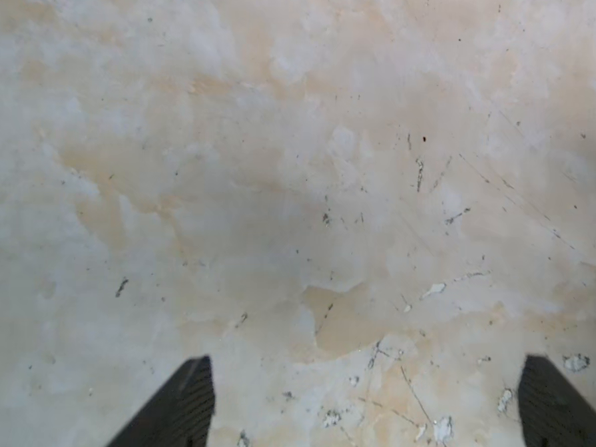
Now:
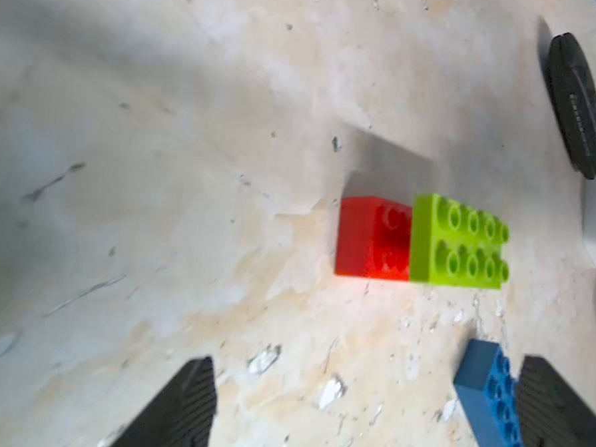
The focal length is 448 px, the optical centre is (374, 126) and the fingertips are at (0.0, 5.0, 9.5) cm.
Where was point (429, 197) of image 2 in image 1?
out of view
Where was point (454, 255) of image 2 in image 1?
out of view
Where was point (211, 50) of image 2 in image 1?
[531, 152]
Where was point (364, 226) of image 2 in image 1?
out of view
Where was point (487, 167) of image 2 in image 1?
out of view
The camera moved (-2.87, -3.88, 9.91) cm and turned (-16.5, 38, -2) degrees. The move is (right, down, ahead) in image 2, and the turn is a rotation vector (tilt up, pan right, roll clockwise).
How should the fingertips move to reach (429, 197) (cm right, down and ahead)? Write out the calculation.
Match in image 1: out of view, so can't triangulate
Depth ≈ 17.6 cm
Right of the camera ≈ 2.1 cm
Down from the camera ≈ 2.6 cm
From the fingertips = (right, down, depth) − fingertips = (2.1, 2.6, 17.6) − (0.0, 5.0, 9.5) = (2.1, -2.4, 8.1) cm
If I closed now, would that point be between the fingertips? no
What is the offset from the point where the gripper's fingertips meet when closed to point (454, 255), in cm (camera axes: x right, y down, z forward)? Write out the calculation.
Match in image 1: out of view, so can't triangulate
Depth ≈ 17.1 cm
Right of the camera ≈ 3.0 cm
Down from the camera ≈ 4.6 cm
From the fingertips = (right, down, depth) − fingertips = (3.0, 4.6, 17.1) − (0.0, 5.0, 9.5) = (3.0, -0.4, 7.6) cm
If I closed now, would that point be between the fingertips? no
